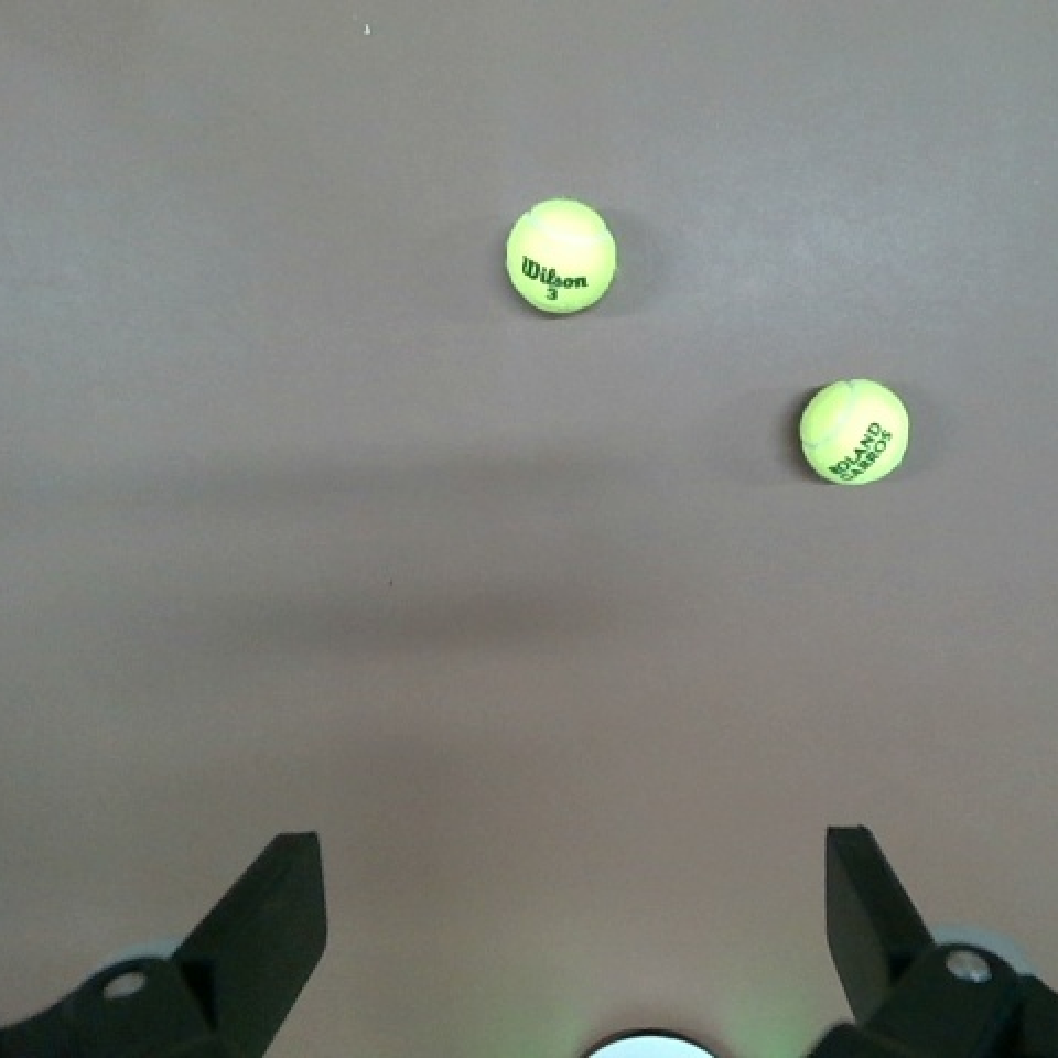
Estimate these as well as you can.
Question: How much is the width of the tennis ball at pixel column 560, row 241 (centimetres)?
Answer: 6.6

Question: the depth at the tennis ball at pixel column 560, row 241 (centimetres)?
Answer: 50.5

